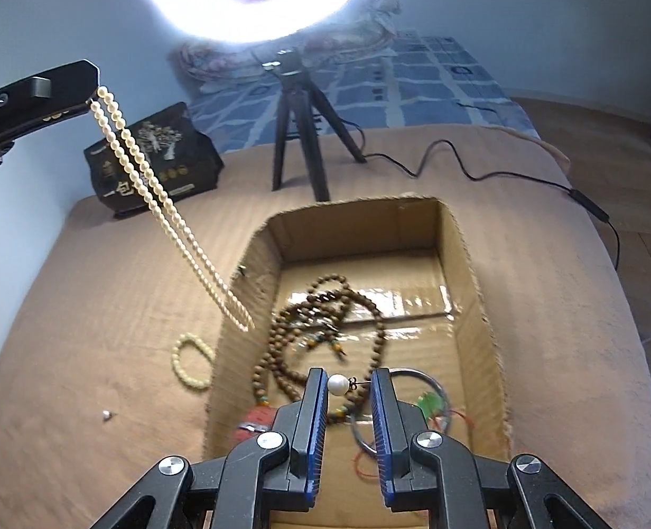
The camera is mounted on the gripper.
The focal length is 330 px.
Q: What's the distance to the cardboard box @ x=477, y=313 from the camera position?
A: The cardboard box @ x=477, y=313 appears at a camera distance of 7.6 inches.
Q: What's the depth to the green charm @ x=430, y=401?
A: From the lens, the green charm @ x=430, y=401 is about 8.1 inches away.
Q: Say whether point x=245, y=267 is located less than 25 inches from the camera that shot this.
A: yes
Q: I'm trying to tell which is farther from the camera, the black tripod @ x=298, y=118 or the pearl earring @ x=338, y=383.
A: When the black tripod @ x=298, y=118 and the pearl earring @ x=338, y=383 are compared by camera distance, the farther is the black tripod.
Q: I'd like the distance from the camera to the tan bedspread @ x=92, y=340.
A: The distance from the camera to the tan bedspread @ x=92, y=340 is 13.4 inches.
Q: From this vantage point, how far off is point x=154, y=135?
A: Along the camera's viewing axis, point x=154, y=135 is 16.9 inches out.
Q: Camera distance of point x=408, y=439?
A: Measured from the camera, point x=408, y=439 is 3.0 inches away.
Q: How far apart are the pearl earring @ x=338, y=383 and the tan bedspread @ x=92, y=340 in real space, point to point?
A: The estimated distance from the tan bedspread @ x=92, y=340 to the pearl earring @ x=338, y=383 is 14.9 inches.
